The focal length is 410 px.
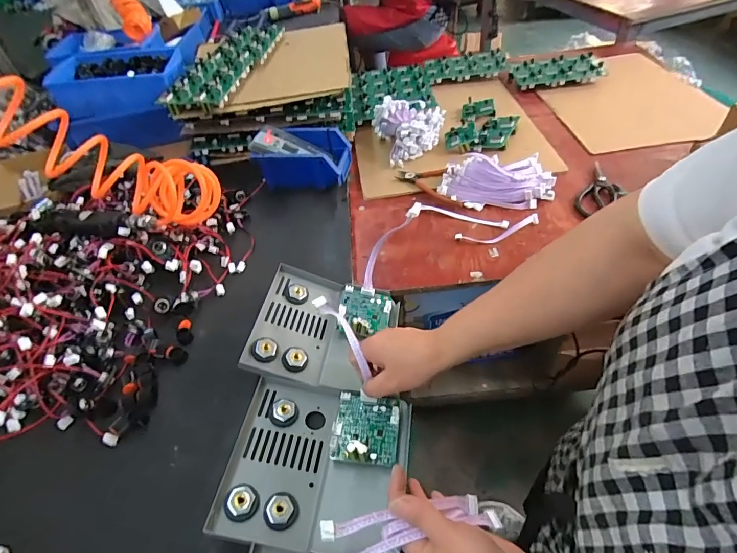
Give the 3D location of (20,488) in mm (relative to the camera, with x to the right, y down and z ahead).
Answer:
(-363, 222, 429)

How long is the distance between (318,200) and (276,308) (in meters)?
0.279

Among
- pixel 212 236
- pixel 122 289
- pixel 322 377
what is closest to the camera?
pixel 322 377

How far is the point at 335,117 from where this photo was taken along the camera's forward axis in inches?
32.29

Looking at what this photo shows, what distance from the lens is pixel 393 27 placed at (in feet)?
6.436

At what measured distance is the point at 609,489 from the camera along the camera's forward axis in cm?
22.5

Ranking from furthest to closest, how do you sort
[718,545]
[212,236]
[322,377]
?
[212,236] → [322,377] → [718,545]

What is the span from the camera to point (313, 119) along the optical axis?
32.19 inches

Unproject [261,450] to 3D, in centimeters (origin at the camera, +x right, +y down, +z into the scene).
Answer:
(-10.9, 17.7, 41.8)

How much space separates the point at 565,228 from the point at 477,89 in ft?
1.690

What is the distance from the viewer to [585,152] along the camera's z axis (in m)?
0.801

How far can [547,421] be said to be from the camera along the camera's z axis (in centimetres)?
121.5

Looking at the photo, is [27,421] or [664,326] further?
[27,421]

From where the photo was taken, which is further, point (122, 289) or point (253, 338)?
point (122, 289)

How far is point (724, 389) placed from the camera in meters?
0.179

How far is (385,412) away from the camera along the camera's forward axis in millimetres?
433

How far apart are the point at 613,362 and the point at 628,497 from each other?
0.076 metres

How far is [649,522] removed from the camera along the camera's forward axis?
200mm

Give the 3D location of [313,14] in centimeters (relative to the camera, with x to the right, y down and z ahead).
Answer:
(-20.7, -97.9, 153.5)

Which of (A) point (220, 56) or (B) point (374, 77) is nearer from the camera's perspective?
(A) point (220, 56)

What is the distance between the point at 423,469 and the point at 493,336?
0.905 m

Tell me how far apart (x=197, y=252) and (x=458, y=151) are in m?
0.540

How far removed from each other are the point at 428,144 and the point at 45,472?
0.774 m
